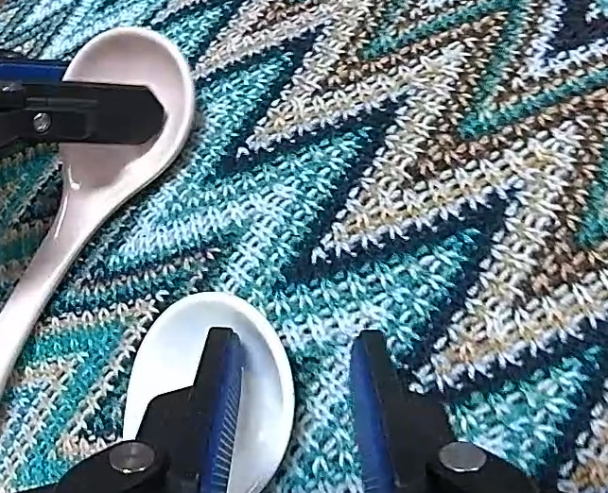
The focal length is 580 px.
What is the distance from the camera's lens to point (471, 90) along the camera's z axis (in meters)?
0.146

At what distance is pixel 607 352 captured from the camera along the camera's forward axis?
10.9 centimetres

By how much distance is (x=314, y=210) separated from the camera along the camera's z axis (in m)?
0.149

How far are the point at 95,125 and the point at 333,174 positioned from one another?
71 millimetres

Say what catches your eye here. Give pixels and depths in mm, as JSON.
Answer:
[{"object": "white spoon", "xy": [266, 396], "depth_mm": 120}]

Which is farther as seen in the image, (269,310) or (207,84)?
(207,84)

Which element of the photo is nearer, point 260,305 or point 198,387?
point 198,387

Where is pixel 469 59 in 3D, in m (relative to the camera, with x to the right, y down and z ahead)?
(0.046, -0.051, 0.150)

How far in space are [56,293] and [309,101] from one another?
9.8 cm

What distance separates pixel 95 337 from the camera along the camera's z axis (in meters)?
0.159

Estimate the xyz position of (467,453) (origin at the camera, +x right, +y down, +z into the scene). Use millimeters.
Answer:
(24, 31, 82)

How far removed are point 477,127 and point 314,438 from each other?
0.279 feet

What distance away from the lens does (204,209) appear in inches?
6.41

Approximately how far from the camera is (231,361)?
11.2 cm

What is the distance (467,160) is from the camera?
0.139m

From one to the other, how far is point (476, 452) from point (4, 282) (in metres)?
0.165

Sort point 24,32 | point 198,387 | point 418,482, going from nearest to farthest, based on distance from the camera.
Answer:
point 418,482 < point 198,387 < point 24,32

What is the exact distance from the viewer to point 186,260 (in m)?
0.158
